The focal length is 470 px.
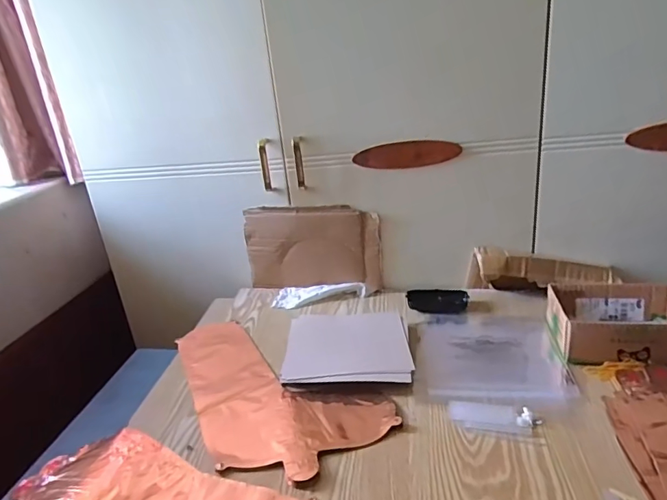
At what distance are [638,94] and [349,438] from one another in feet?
2.39

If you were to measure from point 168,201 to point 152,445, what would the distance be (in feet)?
2.40

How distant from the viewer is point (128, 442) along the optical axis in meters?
0.66

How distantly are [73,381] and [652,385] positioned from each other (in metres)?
1.26

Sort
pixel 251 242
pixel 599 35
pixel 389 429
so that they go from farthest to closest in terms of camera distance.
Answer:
1. pixel 251 242
2. pixel 599 35
3. pixel 389 429

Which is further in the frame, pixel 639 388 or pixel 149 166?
pixel 149 166

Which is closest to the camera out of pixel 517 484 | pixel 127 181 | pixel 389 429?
pixel 517 484

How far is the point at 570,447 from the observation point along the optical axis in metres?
0.59

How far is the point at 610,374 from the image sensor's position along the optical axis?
68.8 centimetres

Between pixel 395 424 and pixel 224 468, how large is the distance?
8.95 inches

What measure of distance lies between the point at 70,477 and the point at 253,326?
38.4 centimetres

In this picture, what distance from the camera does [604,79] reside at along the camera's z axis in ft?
2.66

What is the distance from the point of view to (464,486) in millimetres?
543

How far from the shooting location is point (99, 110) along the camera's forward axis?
3.483 ft

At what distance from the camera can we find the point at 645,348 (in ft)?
2.28

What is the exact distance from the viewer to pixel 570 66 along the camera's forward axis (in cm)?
81.0

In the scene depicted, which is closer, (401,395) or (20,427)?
(401,395)

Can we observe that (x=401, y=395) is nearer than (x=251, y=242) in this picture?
Yes

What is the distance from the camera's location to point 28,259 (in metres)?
1.11

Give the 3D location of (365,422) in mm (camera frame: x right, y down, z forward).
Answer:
(42, 235, 646)

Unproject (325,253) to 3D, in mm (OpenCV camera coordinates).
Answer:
(-17, 8, 1008)

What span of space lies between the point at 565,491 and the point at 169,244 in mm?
1051

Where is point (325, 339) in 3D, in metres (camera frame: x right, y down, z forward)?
(-0.014, 0.154, 0.815)
